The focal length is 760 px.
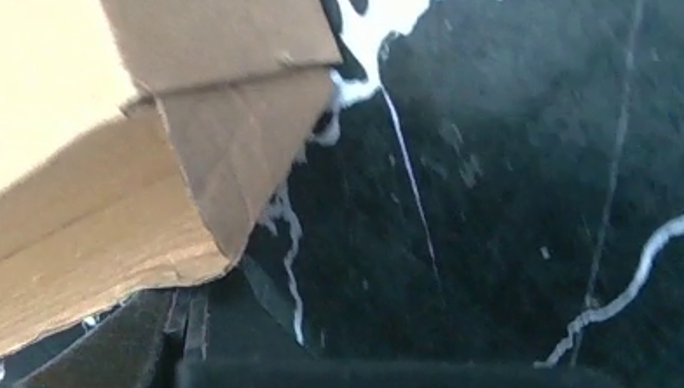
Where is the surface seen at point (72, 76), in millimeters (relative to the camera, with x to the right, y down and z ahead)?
(-39, -17, 104)

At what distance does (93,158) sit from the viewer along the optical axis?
4.70 inches

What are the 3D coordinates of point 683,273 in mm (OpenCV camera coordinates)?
(49, 11, 117)

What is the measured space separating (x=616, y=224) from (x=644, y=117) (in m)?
0.02

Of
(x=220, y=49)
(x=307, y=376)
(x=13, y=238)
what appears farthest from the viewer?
(x=13, y=238)

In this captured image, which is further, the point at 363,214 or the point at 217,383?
the point at 363,214

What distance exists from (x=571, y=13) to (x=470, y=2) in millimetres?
16

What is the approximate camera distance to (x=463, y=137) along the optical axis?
13.0cm

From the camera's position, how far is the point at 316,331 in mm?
156

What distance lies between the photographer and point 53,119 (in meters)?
0.11

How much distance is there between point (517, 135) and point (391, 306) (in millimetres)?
41

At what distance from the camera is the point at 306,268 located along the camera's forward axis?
154 millimetres

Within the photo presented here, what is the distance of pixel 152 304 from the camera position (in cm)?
10.4

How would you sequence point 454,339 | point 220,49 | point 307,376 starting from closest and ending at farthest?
point 307,376 < point 220,49 < point 454,339

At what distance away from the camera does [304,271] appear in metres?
0.15

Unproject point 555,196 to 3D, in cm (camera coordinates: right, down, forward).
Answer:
(3.3, 0.0, 12.4)

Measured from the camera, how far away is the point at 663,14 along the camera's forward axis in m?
0.11

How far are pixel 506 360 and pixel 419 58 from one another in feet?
0.18

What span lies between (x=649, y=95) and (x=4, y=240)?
12.9cm

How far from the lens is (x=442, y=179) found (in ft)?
0.44

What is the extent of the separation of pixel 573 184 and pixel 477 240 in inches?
0.75

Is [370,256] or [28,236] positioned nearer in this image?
[370,256]

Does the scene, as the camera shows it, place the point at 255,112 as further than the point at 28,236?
No
